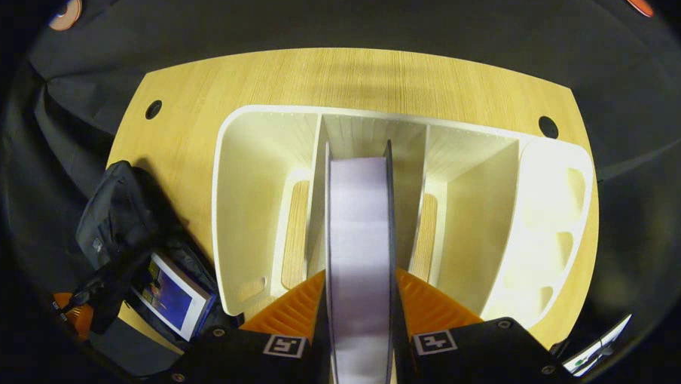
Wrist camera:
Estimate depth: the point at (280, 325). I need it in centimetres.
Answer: 9 cm.
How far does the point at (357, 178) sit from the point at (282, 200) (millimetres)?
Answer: 224 mm.
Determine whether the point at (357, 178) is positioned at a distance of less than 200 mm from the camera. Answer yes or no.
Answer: Yes.
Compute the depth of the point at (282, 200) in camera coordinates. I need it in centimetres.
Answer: 34 cm.
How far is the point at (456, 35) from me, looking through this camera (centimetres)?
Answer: 27 cm.
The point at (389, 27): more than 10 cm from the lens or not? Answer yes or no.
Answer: Yes.
